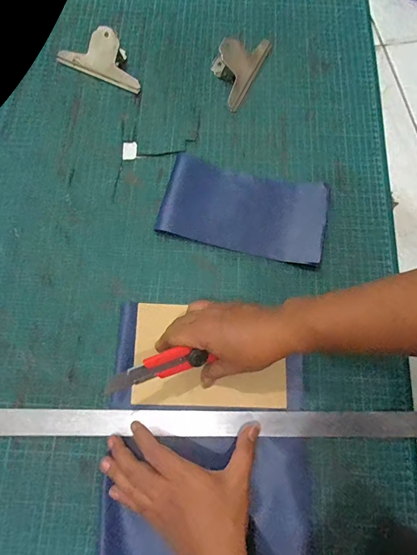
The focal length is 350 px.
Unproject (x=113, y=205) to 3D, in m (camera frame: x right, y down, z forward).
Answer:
(-0.131, -0.100, 0.482)

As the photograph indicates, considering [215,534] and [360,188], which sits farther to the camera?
[360,188]

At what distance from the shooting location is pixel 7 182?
484mm

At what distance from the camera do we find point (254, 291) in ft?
1.470

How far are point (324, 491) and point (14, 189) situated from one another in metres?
0.546

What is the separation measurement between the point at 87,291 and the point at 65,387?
0.390 feet

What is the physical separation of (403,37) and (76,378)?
71.3 centimetres

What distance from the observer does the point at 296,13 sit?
55.5 cm

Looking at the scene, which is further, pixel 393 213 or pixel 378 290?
pixel 393 213

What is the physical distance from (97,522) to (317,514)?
0.796 feet

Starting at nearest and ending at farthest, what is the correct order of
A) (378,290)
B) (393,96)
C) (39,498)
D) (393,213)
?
(378,290), (39,498), (393,213), (393,96)

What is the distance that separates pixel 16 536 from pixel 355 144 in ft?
2.124

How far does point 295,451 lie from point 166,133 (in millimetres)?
450

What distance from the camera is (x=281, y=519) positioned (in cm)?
38.1

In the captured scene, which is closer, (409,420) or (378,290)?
(378,290)

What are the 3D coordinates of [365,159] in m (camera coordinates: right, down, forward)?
(0.224, -0.170, 0.499)

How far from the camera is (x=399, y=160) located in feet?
1.649

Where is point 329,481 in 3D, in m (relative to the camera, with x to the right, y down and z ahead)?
(0.136, 0.231, 0.393)

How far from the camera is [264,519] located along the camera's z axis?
37.9 cm

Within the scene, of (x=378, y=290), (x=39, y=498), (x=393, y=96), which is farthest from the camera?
(x=393, y=96)

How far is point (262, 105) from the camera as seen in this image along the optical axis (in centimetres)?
52.8

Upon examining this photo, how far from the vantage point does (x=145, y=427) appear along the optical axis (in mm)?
395

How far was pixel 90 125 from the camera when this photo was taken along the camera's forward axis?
0.509 meters
